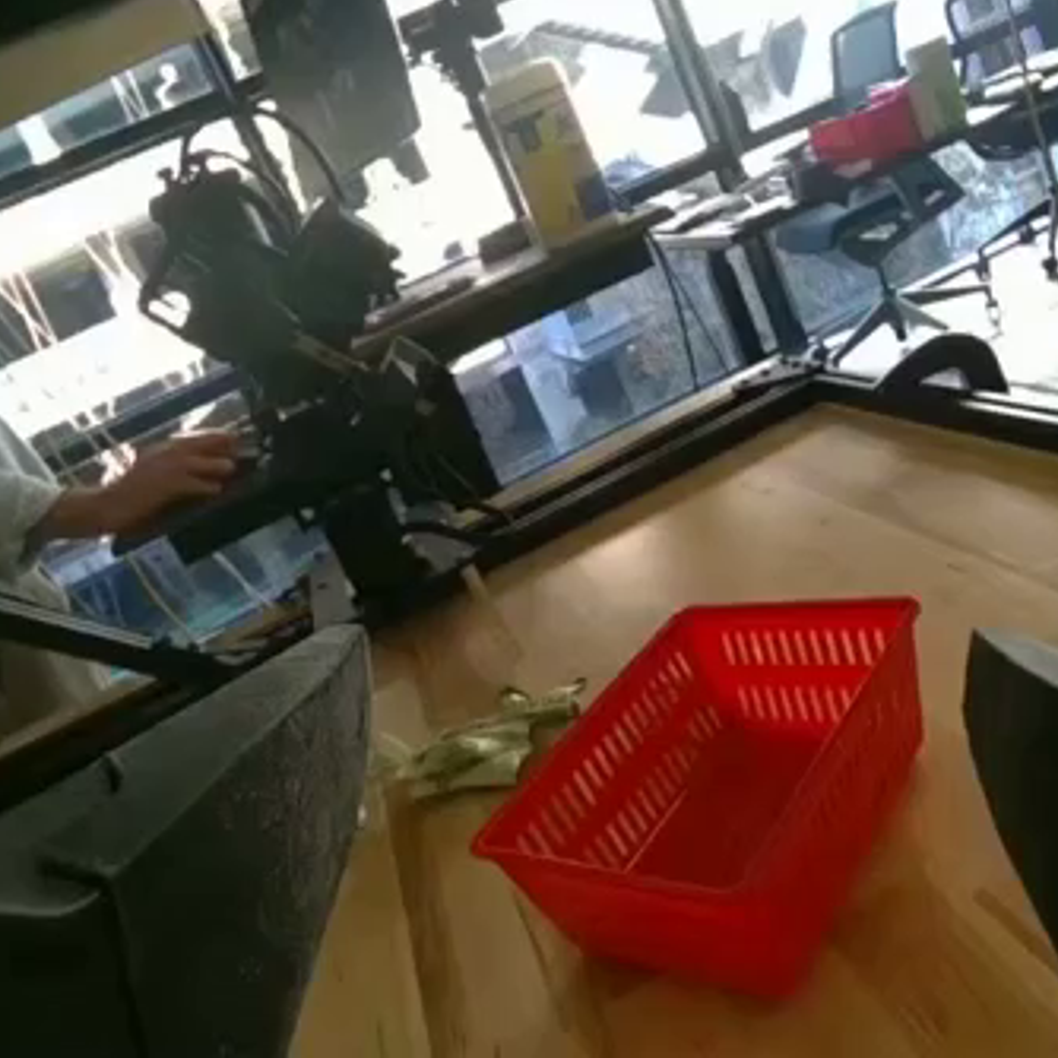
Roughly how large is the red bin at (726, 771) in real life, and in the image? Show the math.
True size ≈ 16.9 cm
Opposite edges: (592, 956), (912, 600)
Apparent size = sqrt((912 - 592)^2 + (956 - 600)^2) = 479 px
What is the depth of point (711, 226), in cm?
263.4
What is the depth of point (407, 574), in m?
0.745
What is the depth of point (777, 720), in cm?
42.5
